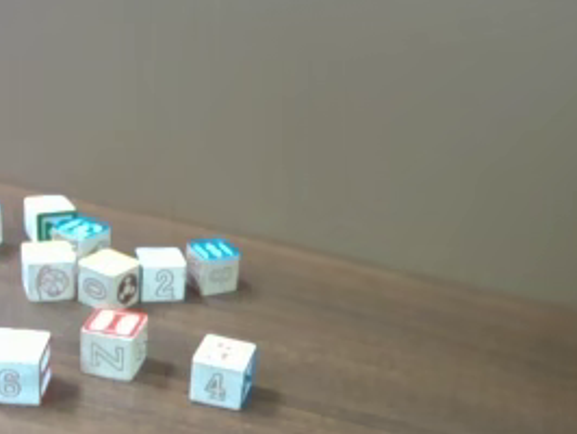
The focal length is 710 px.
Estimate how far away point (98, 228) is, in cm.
50.9
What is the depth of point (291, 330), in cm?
49.9
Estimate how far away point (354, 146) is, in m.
0.591
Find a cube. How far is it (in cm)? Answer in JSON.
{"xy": [11, 354], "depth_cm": 36.3}
